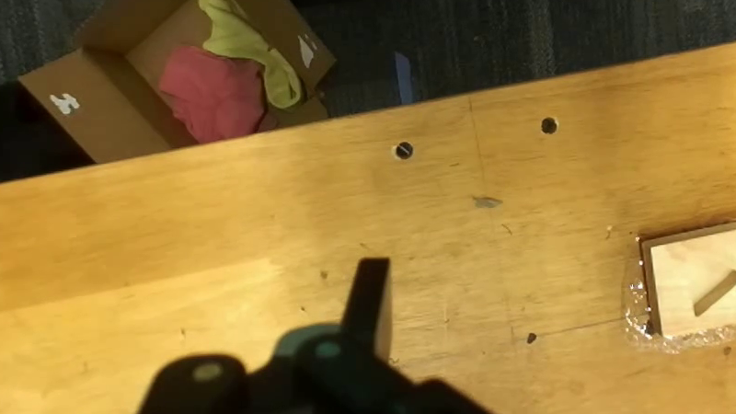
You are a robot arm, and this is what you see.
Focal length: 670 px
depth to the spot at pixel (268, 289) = 38 cm.
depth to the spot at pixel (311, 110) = 120 cm.
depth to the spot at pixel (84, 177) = 37 cm.
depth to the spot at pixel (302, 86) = 109 cm.
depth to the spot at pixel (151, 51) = 122 cm.
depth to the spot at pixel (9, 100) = 124 cm.
